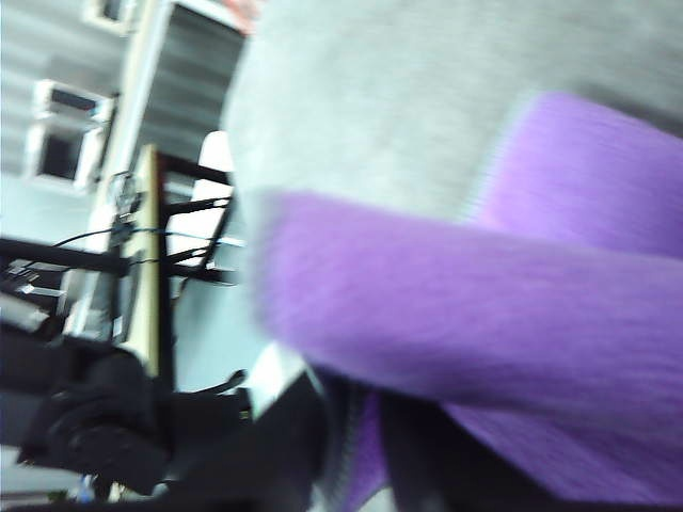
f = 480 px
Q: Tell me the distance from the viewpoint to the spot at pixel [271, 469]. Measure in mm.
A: 74 millimetres
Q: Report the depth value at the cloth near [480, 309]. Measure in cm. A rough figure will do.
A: 9 centimetres
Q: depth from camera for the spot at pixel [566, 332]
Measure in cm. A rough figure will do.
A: 9 centimetres
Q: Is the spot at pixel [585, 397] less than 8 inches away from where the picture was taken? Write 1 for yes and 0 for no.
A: 1
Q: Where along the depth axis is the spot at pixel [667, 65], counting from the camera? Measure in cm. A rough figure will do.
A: 15 centimetres
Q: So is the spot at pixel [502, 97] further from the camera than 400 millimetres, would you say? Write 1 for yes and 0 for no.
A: 0
